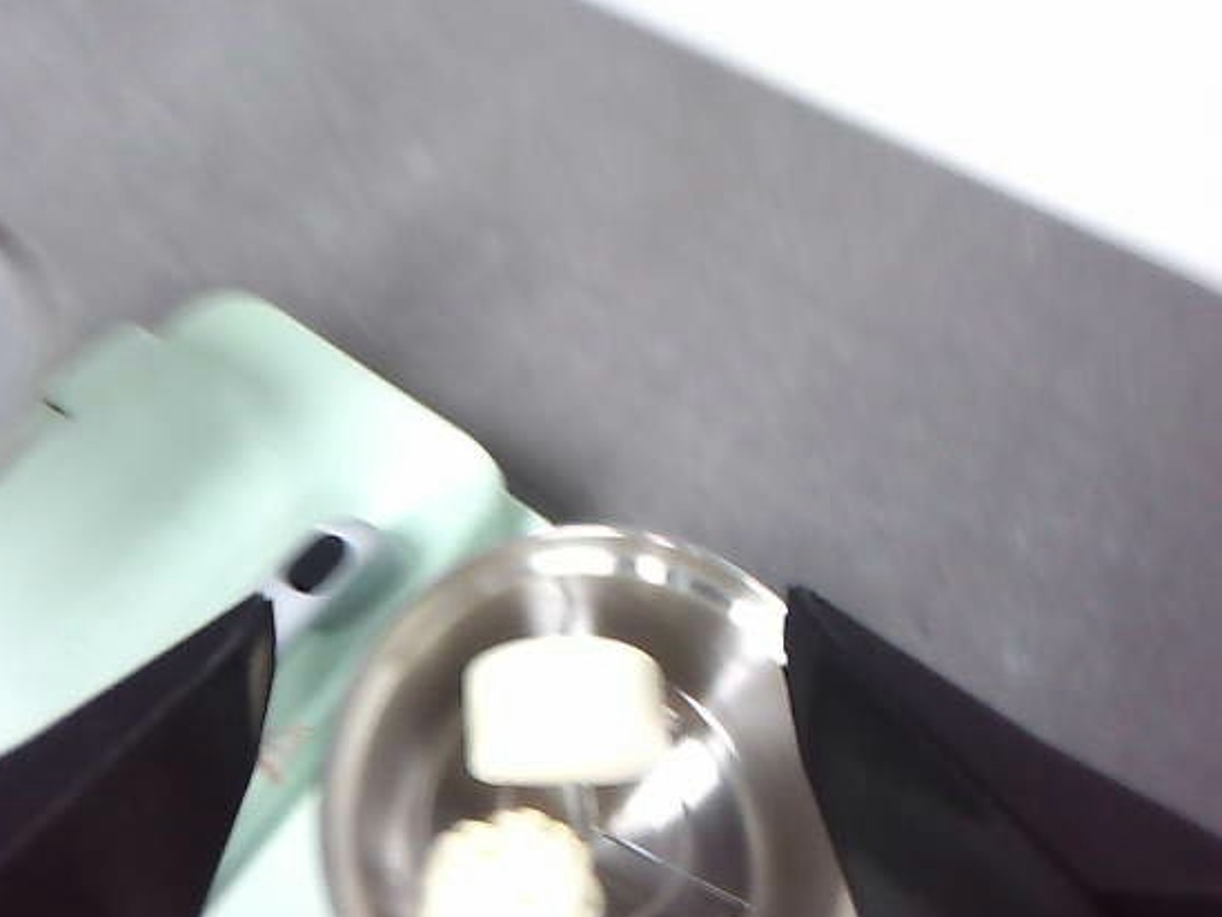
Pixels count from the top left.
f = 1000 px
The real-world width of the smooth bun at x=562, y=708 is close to 2 inches.
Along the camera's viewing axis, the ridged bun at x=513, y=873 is 11 inches out.
